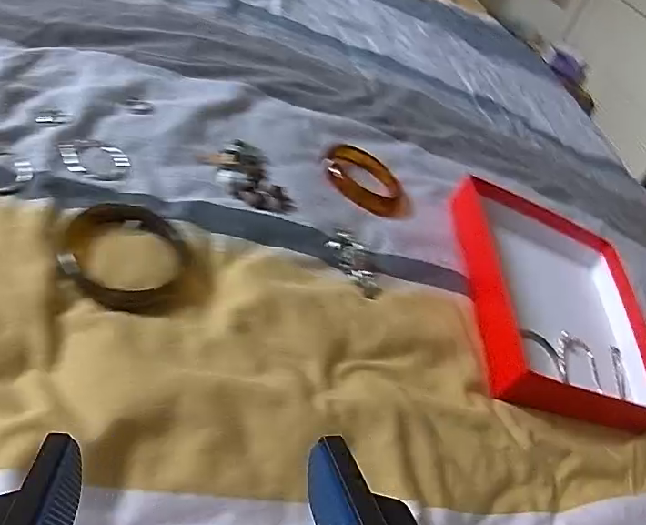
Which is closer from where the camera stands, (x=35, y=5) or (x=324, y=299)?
(x=324, y=299)

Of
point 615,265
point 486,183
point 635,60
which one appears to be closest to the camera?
point 486,183

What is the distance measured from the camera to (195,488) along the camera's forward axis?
0.226 meters

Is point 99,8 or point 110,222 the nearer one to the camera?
point 110,222

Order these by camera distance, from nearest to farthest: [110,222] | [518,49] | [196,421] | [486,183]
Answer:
[196,421] → [110,222] → [486,183] → [518,49]

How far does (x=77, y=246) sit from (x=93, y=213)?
0.025 m

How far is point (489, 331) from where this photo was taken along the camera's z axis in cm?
40.3

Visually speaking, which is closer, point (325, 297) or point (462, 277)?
point (325, 297)

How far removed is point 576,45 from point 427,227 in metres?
2.125

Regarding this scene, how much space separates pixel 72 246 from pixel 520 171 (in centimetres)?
56.5

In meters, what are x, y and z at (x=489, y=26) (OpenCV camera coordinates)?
(0.477, -0.632, 1.393)

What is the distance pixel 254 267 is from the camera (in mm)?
343

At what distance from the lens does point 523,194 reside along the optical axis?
2.018 ft

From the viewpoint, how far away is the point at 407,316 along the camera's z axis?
14.84 inches

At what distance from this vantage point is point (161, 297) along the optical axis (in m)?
0.293

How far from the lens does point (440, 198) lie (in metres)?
0.526

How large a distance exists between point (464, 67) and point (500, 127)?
21.8cm

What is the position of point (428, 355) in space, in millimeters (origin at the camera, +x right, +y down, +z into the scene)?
(71, 59, 362)

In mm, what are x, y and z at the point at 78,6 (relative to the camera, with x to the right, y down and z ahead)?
(-238, -273, 501)

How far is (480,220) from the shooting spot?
0.455 m

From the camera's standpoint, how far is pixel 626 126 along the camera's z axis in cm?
180.6

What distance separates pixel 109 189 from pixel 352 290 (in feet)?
0.559

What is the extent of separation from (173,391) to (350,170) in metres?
0.300
